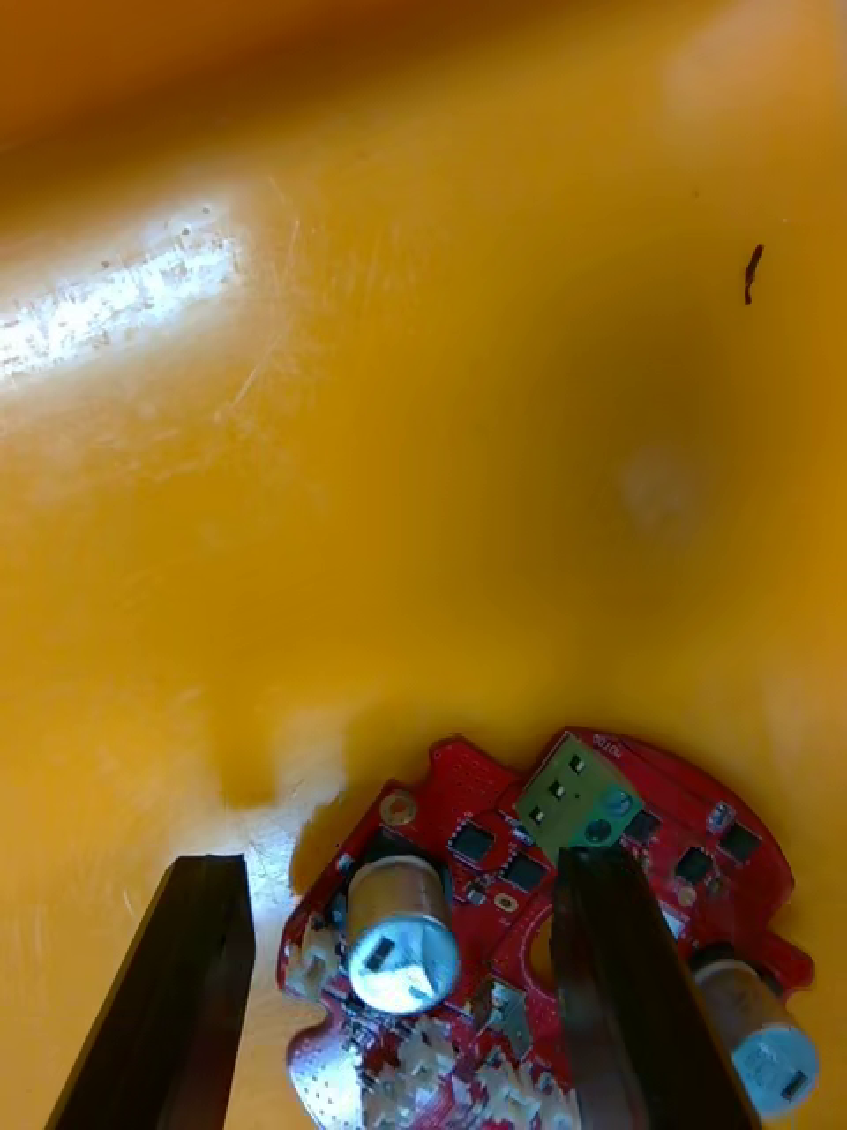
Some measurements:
[request] In the photo, does the green terminal block near <574, 795> lie right or left of the red circuit board near <330, 1069>?
[reply] right
[request] As seen in the frame, should the red circuit board near <330, 1069> be carried up or down to reach the green terminal block near <574, 795>?
[reply] up
[request] Is the green terminal block near <574, 795> too wide to fit in a gripper that opens to 3cm?
[reply] No.
